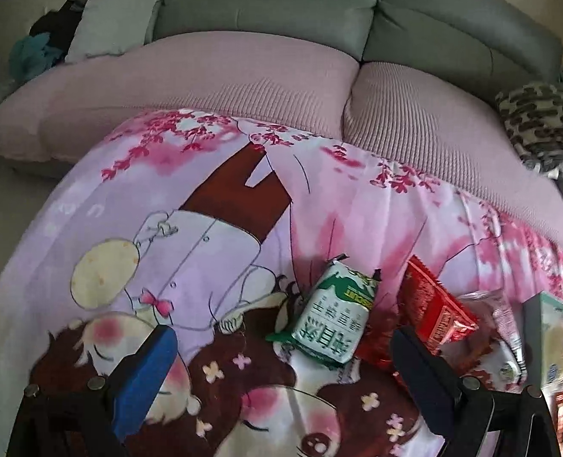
Say the depth of the spot at pixel x=147, y=109.
a) 80 centimetres
b) 17 centimetres
c) 37 centimetres
c

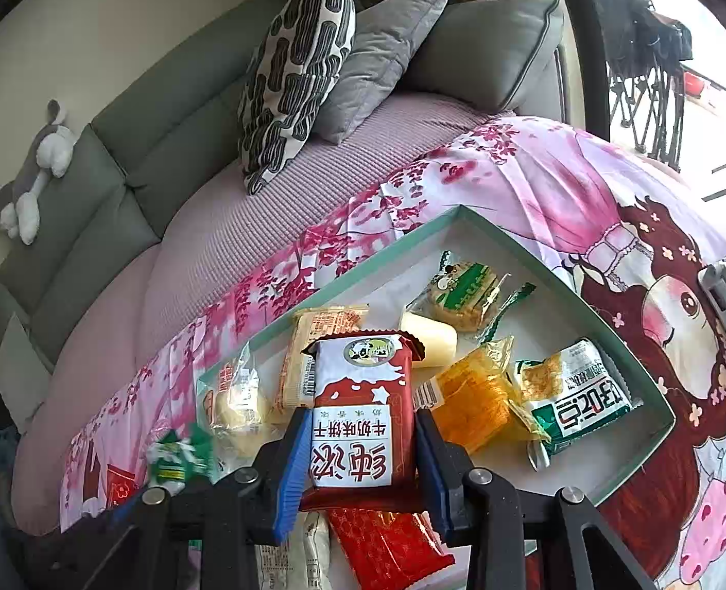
Say the depth of the spot at pixel x=292, y=556.
a) 7 centimetres
b) 14 centimetres
c) 59 centimetres
d) 29 centimetres
b

